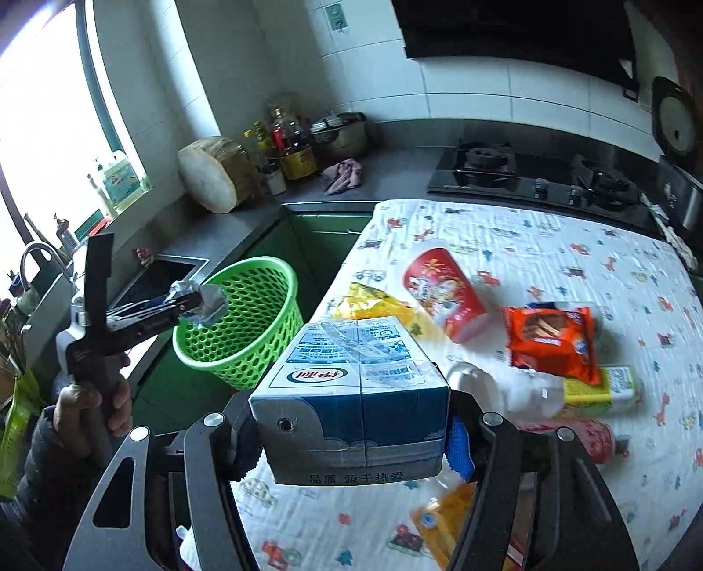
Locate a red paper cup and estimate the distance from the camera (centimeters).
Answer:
(444,294), 29.5 centimeters

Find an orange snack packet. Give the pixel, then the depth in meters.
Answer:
[551, 343], 0.190 meters

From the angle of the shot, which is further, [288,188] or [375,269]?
[288,188]

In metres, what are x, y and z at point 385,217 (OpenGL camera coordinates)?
(0.074, 0.174, -0.553)

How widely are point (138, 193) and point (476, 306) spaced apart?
1181 millimetres

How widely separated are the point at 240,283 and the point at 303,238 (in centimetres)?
36.3

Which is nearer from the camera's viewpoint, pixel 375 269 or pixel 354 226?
pixel 375 269

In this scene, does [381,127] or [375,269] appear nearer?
[375,269]

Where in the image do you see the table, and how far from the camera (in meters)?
(548,263), 0.359 meters

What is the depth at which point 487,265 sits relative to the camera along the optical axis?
393mm

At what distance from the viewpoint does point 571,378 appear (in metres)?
0.18

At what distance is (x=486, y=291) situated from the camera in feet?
1.17

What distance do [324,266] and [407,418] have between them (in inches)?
34.61

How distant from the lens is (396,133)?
0.94m

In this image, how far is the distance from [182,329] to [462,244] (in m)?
0.55

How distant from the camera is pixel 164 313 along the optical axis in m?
0.20

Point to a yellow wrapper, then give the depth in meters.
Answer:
(374, 307), 0.330 meters

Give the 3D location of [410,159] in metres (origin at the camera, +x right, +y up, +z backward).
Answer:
(0.208, 0.489, -0.844)

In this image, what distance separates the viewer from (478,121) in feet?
2.51

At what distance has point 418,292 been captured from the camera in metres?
0.32

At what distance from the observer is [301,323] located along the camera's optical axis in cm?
50.8
